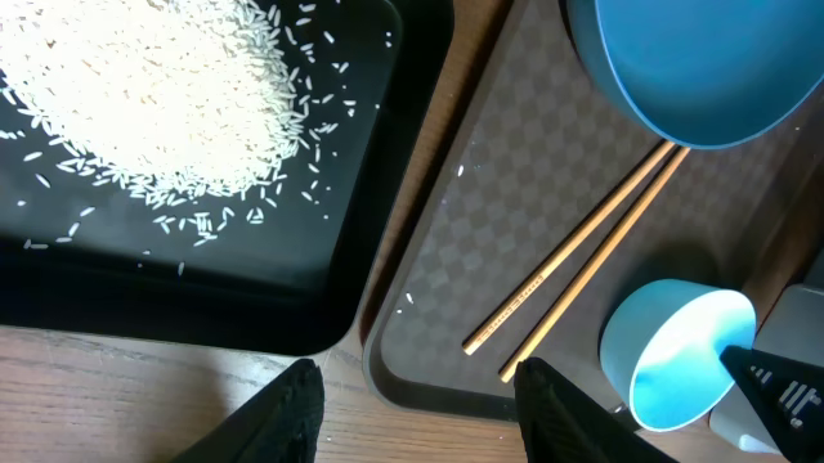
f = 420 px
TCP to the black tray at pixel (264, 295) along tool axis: 0.122 meters
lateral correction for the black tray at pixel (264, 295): Left
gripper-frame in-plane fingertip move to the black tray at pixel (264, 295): Left 0.083 meters, then down 0.061 meters
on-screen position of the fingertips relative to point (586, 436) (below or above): Above
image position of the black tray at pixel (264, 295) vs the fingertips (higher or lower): Higher
